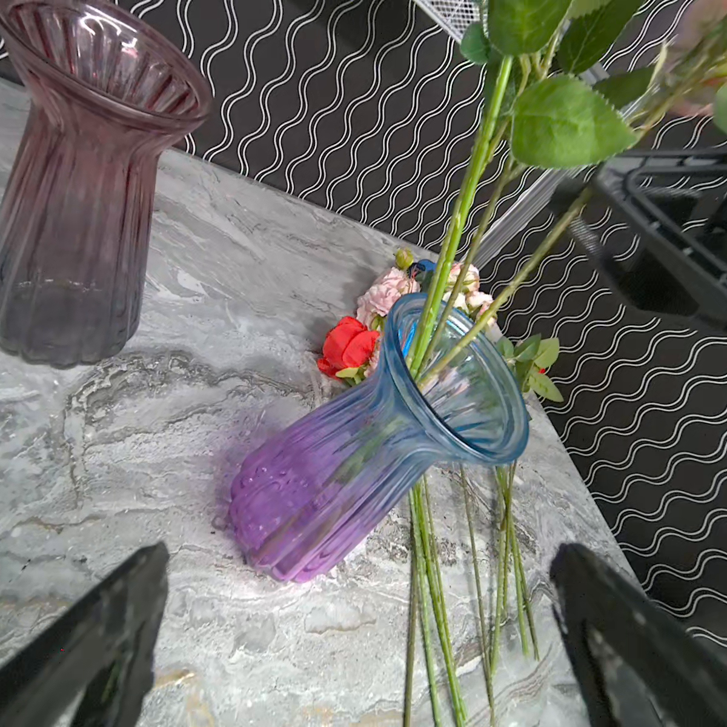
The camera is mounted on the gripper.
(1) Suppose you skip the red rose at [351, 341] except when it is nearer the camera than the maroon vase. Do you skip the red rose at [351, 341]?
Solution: yes
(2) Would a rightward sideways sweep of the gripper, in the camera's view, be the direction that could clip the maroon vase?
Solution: no
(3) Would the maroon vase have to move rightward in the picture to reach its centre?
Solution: yes
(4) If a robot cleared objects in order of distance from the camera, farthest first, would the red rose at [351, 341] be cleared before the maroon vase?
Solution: yes
